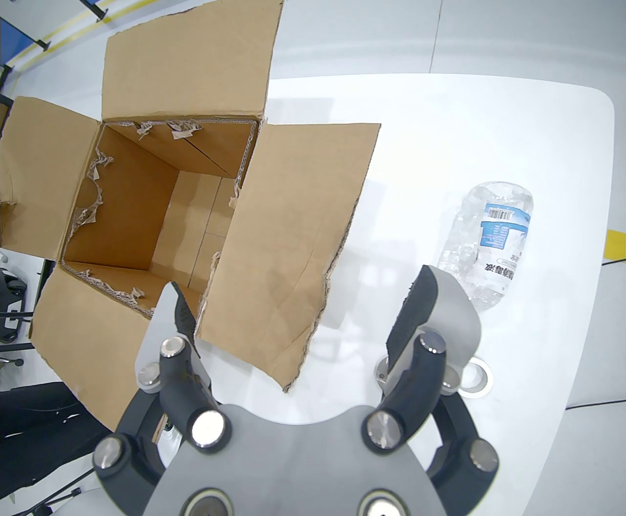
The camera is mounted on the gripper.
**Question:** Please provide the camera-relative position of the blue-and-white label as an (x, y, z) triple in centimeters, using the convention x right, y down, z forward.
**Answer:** (20.6, -3.4, 23.5)

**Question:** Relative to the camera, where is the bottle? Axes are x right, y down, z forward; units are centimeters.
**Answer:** (19.2, -1.8, 24.5)

